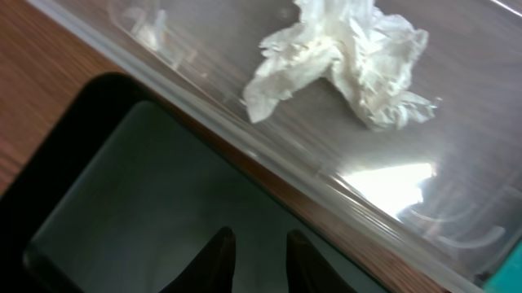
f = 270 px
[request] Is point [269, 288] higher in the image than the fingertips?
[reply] No.
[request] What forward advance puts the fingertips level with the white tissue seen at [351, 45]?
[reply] About 3.4 in, forward only.
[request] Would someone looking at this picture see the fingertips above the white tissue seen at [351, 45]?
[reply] No.
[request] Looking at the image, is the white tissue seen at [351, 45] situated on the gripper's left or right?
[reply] Right, judging by the image.
